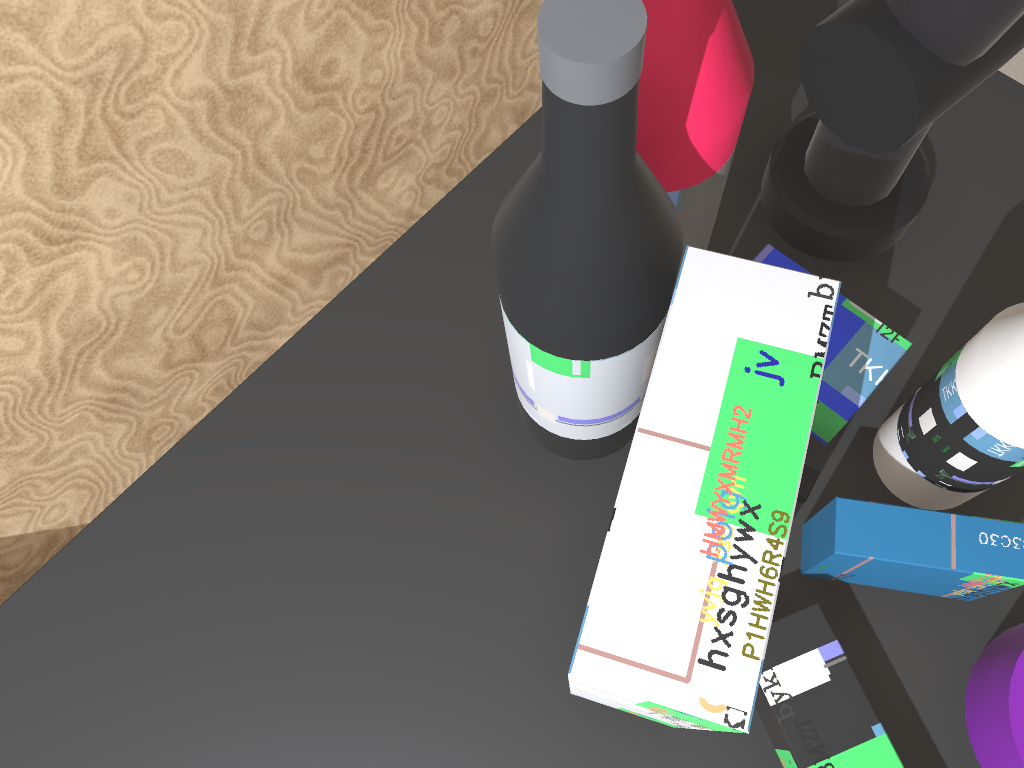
1. How distant is the box at (708, 497) from the bottle at (586, 238)?
About 97 mm
2. If I'm looking through this camera, how far away is the bottle at (586, 238)?
About 302 mm
3. From the camera's point of view, is point (921, 198) more than 400 mm away?
Yes
4. Depth estimate for point (709, 485), please.
About 280 mm
5. Along the optical axis, what's the offset from the box at (708, 497) to point (325, 17)?
About 311 mm
